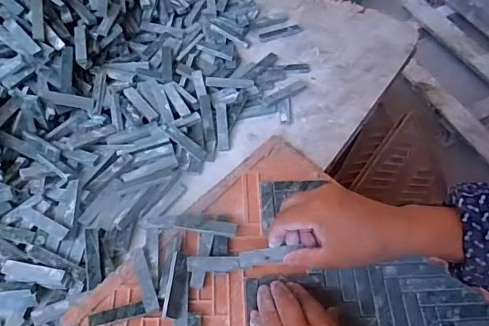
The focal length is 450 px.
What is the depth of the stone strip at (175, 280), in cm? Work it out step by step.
Endpoints: (182, 249), (171, 320)
Physical size ≈ 6.9 cm
Apparent size = √((182 − 171)² + (320 − 249)²) = 72 px
Distance from the camera = focal length × physical size / apparent size = 450 × 6.9 / 72 = 43.1 cm
